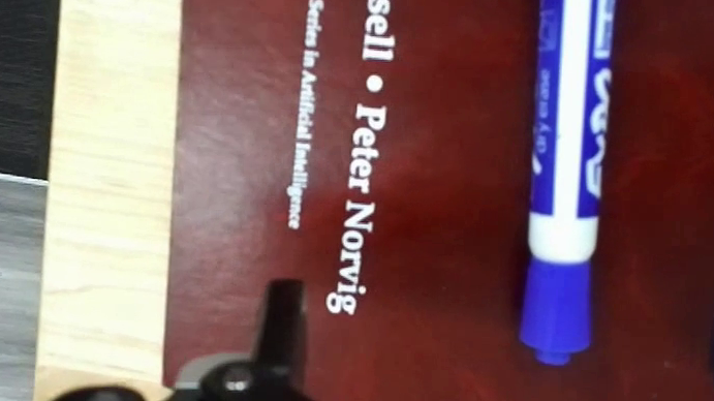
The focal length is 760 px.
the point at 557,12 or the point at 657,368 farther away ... the point at 657,368
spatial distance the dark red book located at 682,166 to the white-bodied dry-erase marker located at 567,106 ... 4 centimeters
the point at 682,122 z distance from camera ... 20 centimeters
